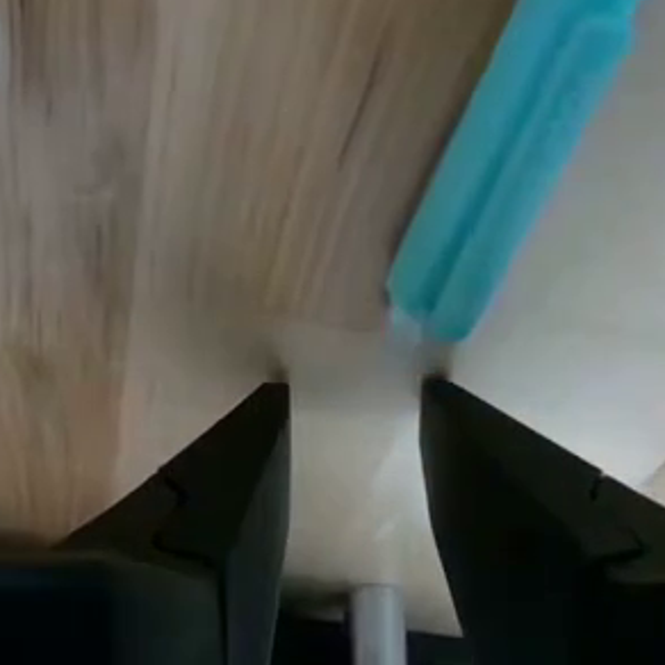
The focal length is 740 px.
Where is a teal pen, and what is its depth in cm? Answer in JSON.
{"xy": [561, 78], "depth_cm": 7.3}
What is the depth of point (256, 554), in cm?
7.0
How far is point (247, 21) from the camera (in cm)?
7.2
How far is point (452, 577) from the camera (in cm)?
9.3
